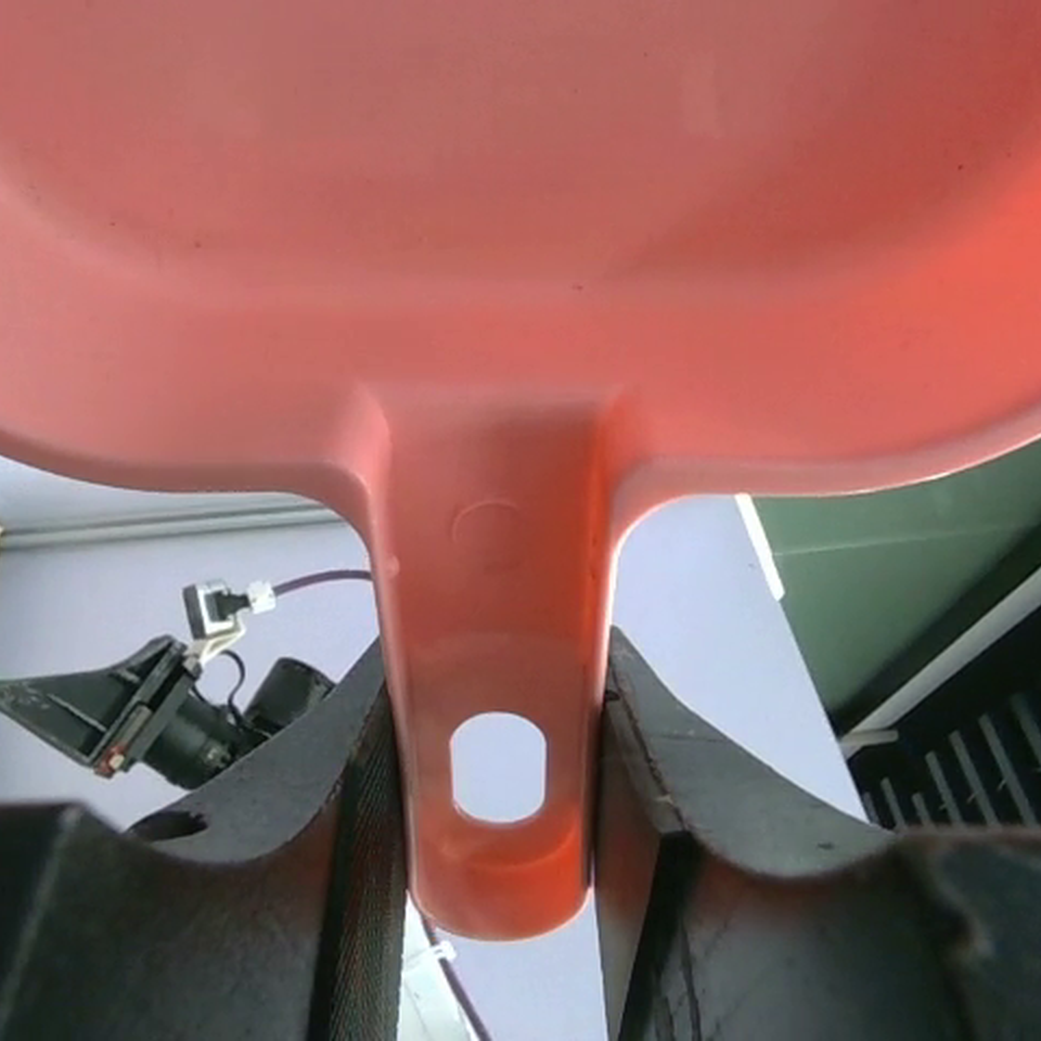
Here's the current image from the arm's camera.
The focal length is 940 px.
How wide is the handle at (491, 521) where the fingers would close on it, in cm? The handle at (491, 521) is roughly 2.4 centimetres across.
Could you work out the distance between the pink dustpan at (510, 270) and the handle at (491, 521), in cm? The pink dustpan at (510, 270) and the handle at (491, 521) sit about 3.2 centimetres from each other.
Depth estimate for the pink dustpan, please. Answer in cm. The pink dustpan lies at roughly 11.2 centimetres from the camera.
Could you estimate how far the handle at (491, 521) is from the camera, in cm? In this image, the depth of the handle at (491, 521) is roughly 10.2 centimetres.
